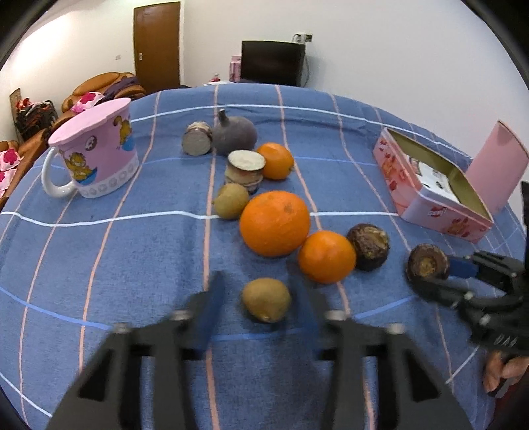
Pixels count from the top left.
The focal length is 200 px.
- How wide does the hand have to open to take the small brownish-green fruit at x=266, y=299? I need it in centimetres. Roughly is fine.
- About 3 centimetres
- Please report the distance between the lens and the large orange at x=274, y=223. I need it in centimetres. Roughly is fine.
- About 11 centimetres
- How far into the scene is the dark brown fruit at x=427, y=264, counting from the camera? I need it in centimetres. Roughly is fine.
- About 12 centimetres
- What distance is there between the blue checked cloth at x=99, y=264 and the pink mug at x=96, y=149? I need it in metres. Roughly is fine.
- About 0.10 metres
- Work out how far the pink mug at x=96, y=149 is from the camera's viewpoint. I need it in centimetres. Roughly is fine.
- About 13 centimetres
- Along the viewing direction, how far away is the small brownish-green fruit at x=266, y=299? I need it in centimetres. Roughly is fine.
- About 10 centimetres
